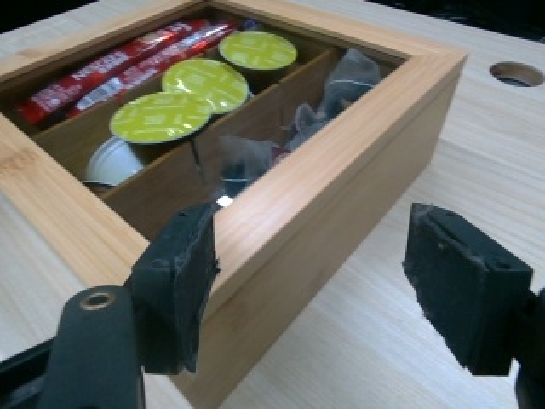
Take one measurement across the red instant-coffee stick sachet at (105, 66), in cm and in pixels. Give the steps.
Physical size ≈ 14.2 cm
Edge pixels: (23, 115), (187, 20)
Size in pixels = √((187 - 23)² + (115 - 20)²) = 190 px
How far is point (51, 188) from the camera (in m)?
0.15
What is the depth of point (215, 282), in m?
0.11
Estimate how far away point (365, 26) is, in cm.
24.9
